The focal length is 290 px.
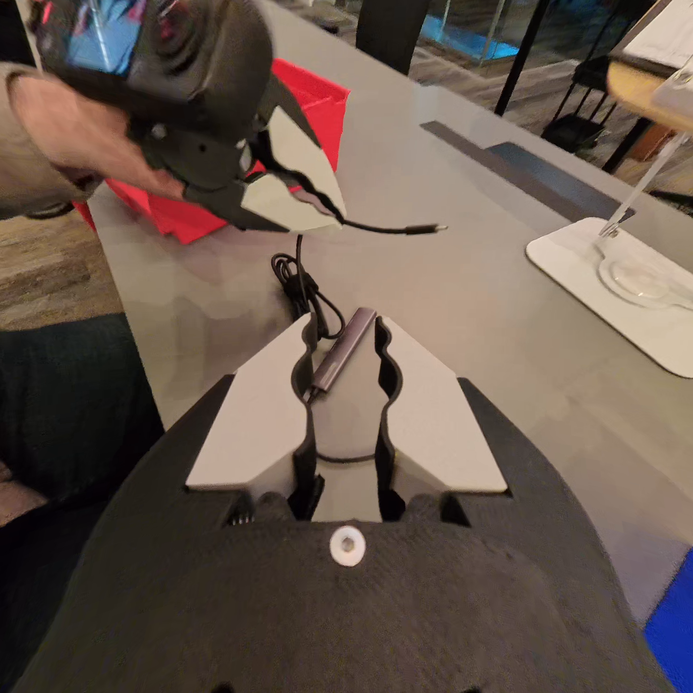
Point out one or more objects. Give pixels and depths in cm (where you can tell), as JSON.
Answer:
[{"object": "slim grey metal hub", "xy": [343, 354], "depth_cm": 27.8}, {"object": "grey counter", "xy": [467, 337], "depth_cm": 31.1}, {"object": "red plastic bin", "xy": [319, 108], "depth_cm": 36.1}, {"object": "thin black usb-c cable", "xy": [378, 228]}]

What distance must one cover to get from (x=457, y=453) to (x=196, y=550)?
0.06 metres

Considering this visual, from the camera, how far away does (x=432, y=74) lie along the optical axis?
8.769ft

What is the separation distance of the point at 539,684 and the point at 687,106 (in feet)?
1.32

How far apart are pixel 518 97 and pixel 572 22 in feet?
8.65

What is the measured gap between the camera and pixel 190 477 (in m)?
0.06

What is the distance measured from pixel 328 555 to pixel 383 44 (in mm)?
1418

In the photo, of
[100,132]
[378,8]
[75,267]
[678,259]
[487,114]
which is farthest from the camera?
[75,267]

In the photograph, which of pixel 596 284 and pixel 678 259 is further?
pixel 678 259

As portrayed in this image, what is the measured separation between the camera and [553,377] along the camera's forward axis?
290 millimetres

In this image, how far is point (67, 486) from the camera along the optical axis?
0.28 meters

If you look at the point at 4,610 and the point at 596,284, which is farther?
the point at 596,284

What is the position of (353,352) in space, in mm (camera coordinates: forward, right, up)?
(284, 7, -6)

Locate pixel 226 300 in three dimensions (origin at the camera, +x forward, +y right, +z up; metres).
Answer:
(0.321, -0.133, 0.051)

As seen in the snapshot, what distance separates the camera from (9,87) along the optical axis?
0.582 ft

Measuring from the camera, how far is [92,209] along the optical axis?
390 millimetres

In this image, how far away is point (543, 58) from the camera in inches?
120.15

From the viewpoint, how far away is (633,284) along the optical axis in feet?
1.14
